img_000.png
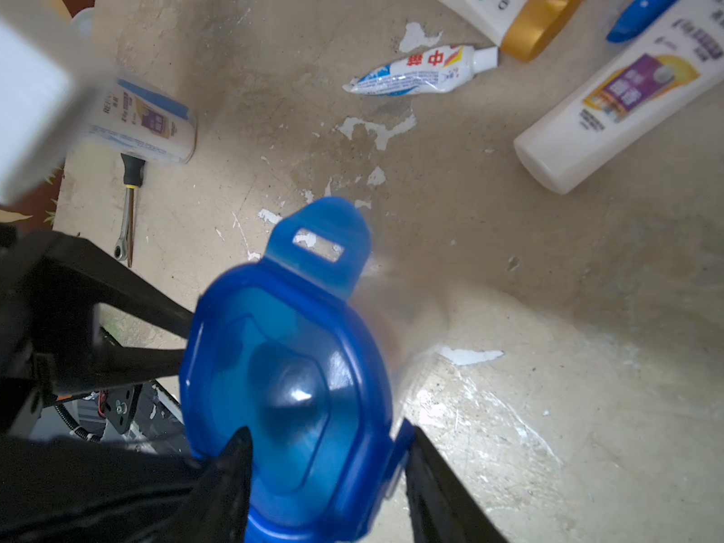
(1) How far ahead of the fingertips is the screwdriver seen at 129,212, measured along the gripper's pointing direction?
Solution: 0.329m
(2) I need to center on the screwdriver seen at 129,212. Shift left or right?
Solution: Left
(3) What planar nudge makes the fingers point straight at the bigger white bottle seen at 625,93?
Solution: Right by 0.144m and up by 0.093m
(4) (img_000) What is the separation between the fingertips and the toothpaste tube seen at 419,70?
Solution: 0.221m
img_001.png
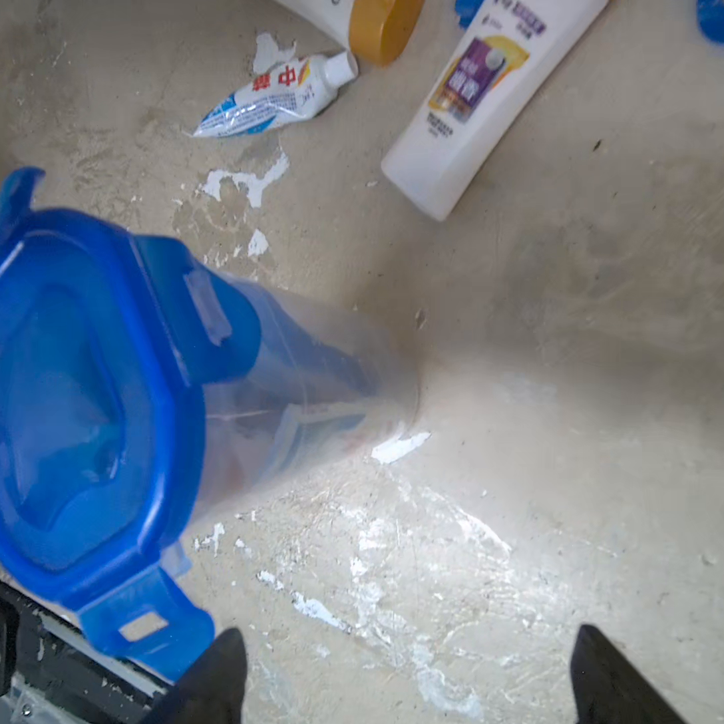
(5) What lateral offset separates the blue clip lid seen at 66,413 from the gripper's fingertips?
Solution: Left by 0.078m
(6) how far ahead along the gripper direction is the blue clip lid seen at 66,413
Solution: 0.026m
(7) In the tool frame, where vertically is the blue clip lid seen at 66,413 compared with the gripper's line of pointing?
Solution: Up by 0.039m
